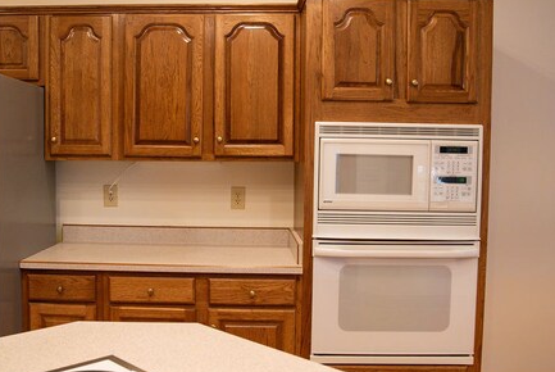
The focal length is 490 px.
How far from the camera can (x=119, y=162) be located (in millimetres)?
2837

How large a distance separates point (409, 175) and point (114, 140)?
1482mm

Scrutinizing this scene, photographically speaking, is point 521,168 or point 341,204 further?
point 521,168

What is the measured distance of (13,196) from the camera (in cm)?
221

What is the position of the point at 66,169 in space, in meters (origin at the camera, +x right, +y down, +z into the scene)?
(-1.26, -0.10, 2.82)

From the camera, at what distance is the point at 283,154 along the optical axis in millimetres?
2538

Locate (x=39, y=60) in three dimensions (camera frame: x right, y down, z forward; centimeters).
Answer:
(-125, -66, 248)

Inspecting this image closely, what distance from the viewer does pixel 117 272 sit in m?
2.30

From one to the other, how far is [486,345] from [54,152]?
266cm

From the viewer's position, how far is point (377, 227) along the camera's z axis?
2282mm

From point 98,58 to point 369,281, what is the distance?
5.79 feet

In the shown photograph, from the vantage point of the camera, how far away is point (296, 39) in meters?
2.53

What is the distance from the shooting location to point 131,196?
9.33 feet

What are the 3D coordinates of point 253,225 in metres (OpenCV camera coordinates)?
(-0.15, 0.23, 2.88)

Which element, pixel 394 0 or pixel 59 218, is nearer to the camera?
pixel 394 0

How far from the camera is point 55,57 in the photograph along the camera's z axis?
8.12ft

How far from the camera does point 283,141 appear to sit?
253 centimetres

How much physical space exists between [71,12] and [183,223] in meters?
1.31

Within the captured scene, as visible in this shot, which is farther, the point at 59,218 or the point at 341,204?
the point at 59,218

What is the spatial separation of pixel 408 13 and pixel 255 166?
1137mm

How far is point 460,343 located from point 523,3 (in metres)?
1.92
